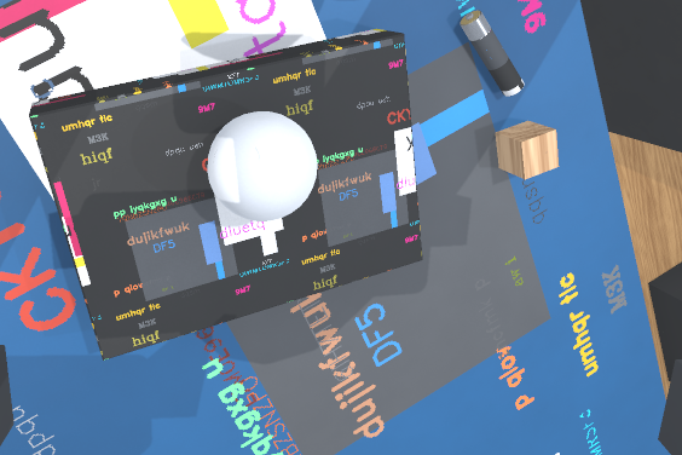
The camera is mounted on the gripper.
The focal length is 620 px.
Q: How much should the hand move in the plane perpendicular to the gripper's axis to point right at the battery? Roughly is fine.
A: 88 mm to the right, then 36 mm up
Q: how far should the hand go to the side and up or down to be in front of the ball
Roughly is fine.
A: 15 mm to the left, then 6 mm up
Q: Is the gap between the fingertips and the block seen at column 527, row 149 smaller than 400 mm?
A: yes
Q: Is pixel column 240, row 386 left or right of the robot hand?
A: left
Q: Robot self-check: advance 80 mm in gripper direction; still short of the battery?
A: yes
